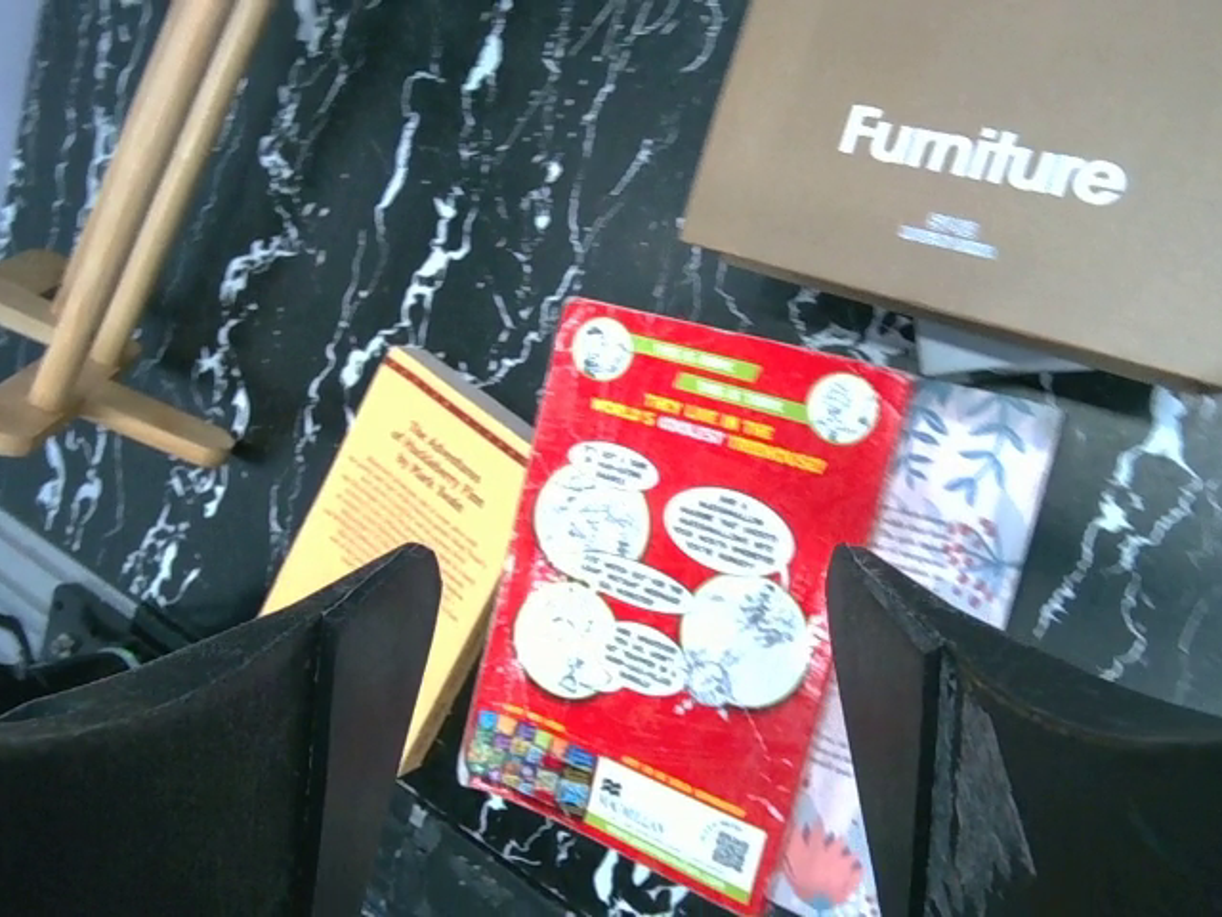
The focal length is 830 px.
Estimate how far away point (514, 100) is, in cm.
38.0
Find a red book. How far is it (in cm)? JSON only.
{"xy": [716, 434], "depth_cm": 29.1}
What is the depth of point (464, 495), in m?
0.367
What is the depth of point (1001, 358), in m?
0.256
